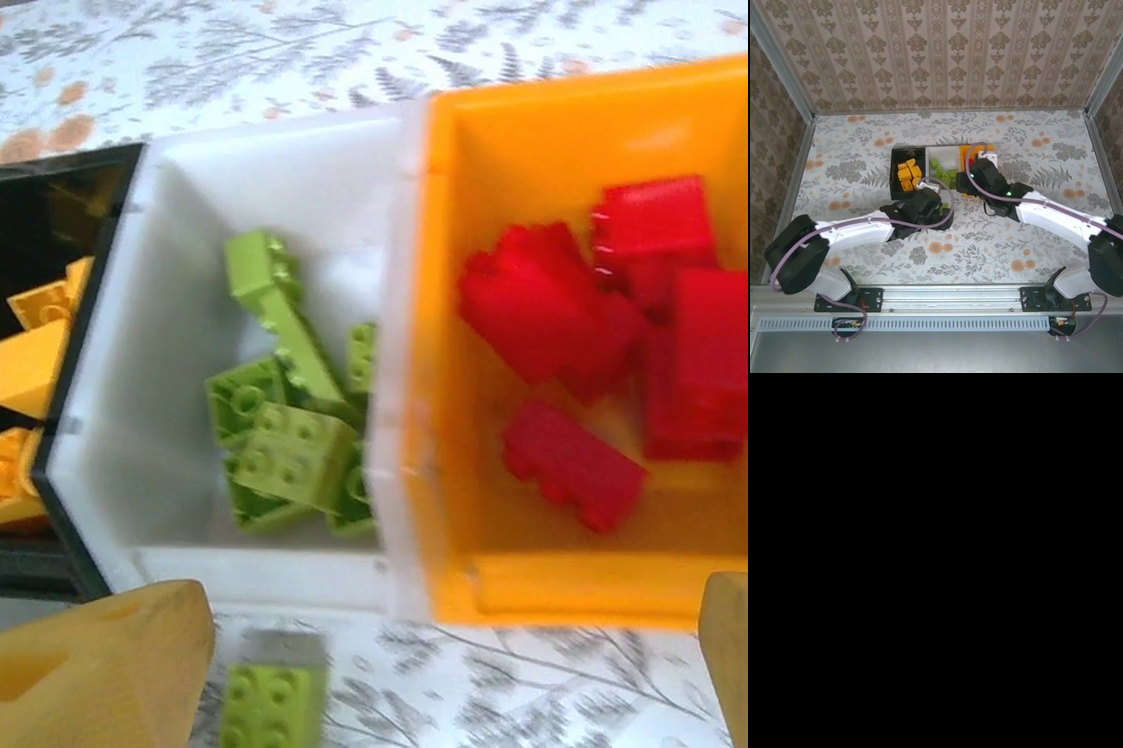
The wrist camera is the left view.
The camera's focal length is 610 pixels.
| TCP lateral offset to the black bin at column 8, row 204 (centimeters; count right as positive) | -20.1 |
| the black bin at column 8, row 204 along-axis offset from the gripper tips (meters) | 0.214 |
